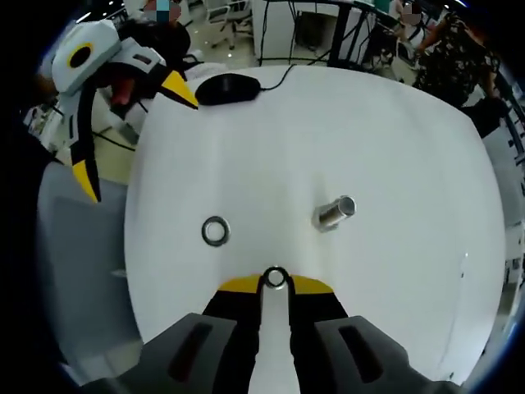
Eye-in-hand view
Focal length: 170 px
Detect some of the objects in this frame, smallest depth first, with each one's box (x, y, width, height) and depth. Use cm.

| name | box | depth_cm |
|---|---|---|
| silver metal bolt | [313, 195, 43, 37] | 16.0 |
| black computer mouse | [195, 73, 66, 33] | 22.8 |

